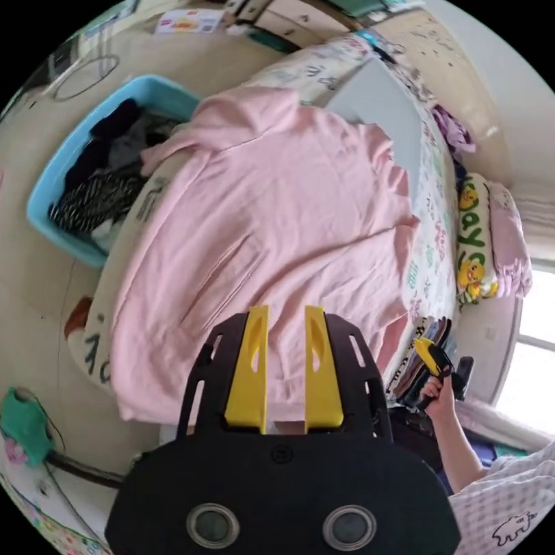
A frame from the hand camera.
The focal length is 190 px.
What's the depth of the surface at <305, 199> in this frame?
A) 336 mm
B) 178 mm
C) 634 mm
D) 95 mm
A
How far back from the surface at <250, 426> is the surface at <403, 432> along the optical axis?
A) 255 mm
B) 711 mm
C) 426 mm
B
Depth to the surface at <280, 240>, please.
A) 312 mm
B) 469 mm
A
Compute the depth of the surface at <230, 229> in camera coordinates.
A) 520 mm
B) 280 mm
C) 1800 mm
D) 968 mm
B
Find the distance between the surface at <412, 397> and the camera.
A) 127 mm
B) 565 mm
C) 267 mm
B
